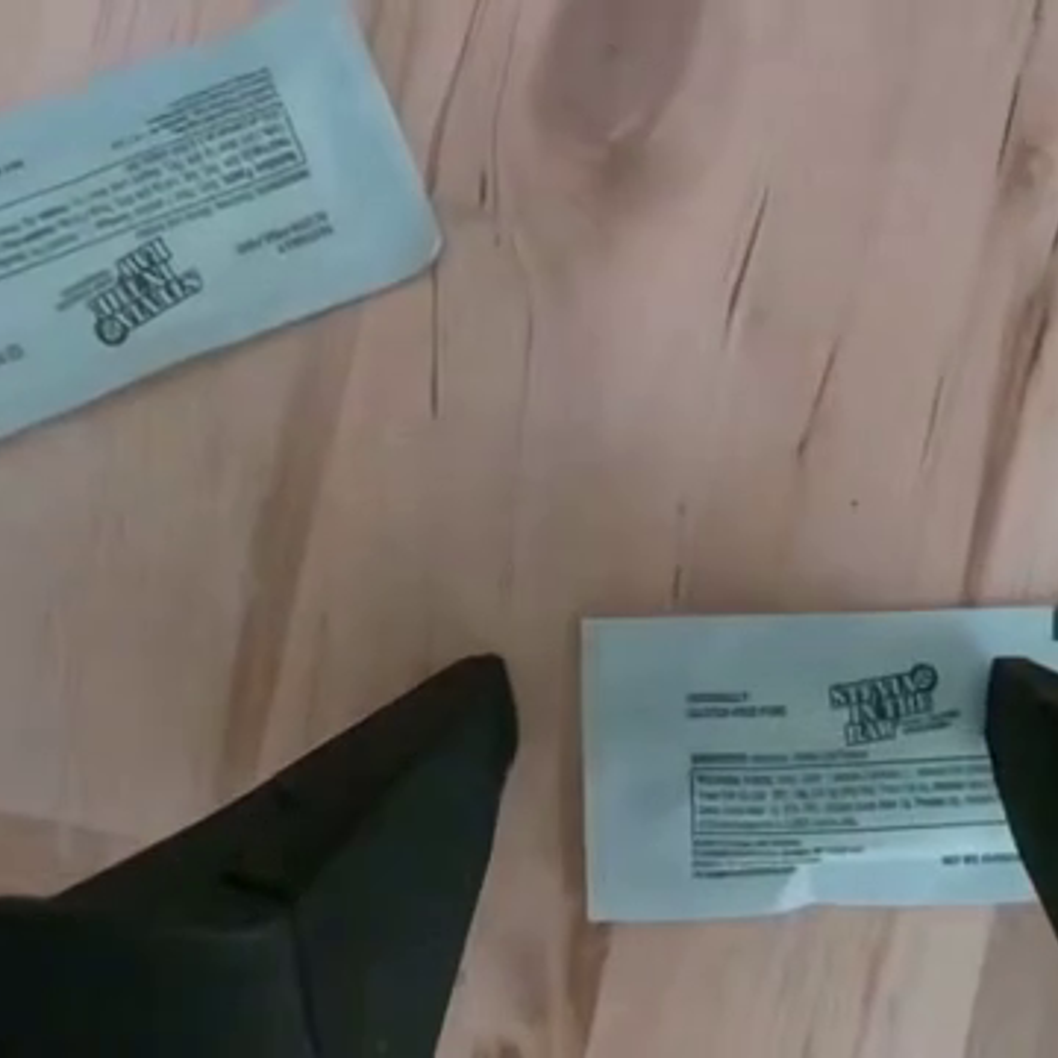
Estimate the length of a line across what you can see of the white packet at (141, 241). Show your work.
True size ≈ 3.1 cm
Endpoints: (83, 91), (187, 357)
Size in the image = √((187 - 83)² + (357 - 91)²) = 286 px
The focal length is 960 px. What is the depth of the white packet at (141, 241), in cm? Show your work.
Distance = focal length · true size / size in the image = 960 · 3.1 / 286 = 10.4 cm
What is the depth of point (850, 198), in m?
0.11
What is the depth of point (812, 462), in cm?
10.8
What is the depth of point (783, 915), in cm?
10.7
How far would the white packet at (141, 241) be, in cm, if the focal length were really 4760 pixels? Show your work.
Distance = focal length · true size / size in the image = 4760 · 3.1 / 286 = 51.6 cm
